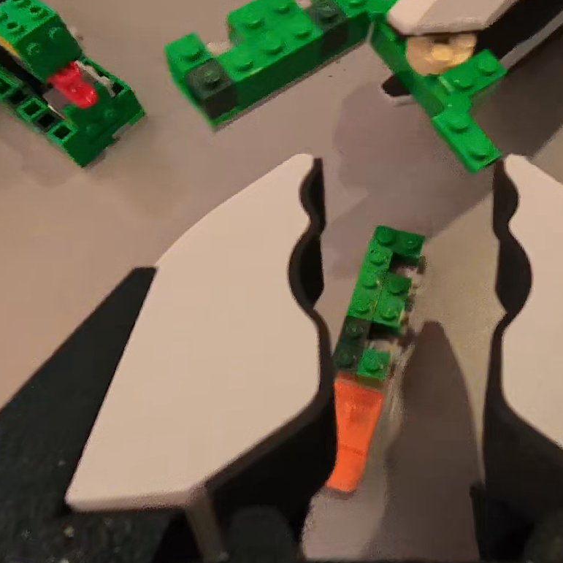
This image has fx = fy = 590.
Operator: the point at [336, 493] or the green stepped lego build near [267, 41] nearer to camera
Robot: the green stepped lego build near [267, 41]
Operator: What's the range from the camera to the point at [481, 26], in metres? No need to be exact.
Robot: 0.13 m
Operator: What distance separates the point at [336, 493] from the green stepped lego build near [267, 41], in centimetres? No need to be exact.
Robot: 13 cm
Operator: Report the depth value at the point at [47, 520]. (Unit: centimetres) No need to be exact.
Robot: 7 cm
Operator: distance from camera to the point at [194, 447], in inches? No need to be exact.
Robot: 3 in
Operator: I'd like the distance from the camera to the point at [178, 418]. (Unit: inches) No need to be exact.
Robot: 3 in
